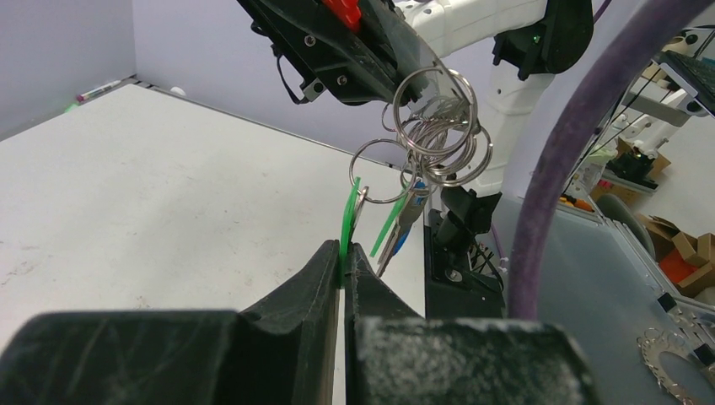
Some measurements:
depth to the spot at (225, 275): 49 cm
depth reading for the spot at (29, 136): 59 cm
the spot at (178, 175) to the spot at (29, 136) dist: 24 cm
viewer distance to the spot at (193, 82): 87 cm
